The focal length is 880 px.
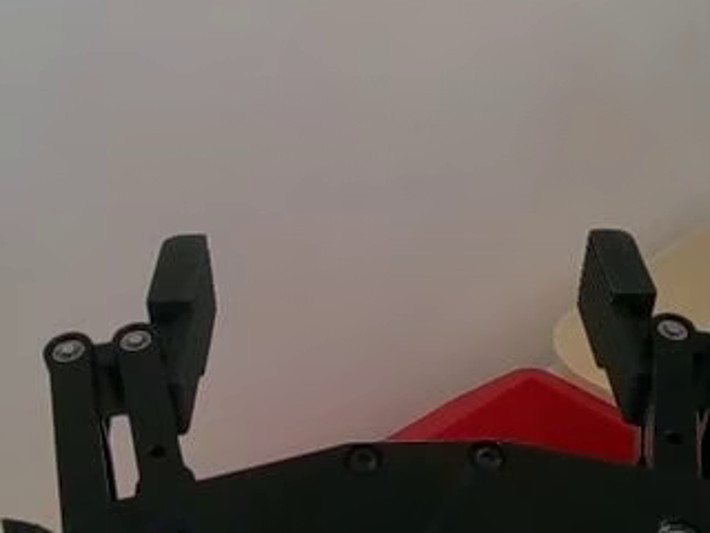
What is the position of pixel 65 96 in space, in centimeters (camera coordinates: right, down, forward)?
(-12.4, -7.3, 37.5)

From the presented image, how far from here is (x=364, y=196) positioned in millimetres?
490

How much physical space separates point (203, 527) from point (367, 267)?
401 millimetres

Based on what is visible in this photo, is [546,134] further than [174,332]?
Yes

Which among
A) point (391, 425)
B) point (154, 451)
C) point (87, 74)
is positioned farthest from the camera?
point (391, 425)

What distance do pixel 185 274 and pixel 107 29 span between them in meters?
0.248

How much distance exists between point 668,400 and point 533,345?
489 mm

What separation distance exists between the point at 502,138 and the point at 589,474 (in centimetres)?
44.8

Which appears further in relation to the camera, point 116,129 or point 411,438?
point 411,438

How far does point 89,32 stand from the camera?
37.3 cm

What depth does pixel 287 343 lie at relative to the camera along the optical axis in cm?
48.9

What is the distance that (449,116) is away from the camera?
51.1cm

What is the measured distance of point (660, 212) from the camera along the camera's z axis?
0.670m

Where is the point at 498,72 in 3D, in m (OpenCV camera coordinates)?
(0.087, -0.119, 0.524)

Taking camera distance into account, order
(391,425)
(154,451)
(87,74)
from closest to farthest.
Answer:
(154,451) → (87,74) → (391,425)

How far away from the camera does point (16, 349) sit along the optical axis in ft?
1.303

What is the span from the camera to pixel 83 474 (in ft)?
0.446

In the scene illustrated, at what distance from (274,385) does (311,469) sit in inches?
14.99

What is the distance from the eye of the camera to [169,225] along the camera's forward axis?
1.389ft

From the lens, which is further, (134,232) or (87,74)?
(134,232)

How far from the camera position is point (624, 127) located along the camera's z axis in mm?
613

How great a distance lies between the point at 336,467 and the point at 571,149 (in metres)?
0.505

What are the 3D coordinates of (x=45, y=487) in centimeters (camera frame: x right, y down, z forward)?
(-14.5, 10.3, 42.8)
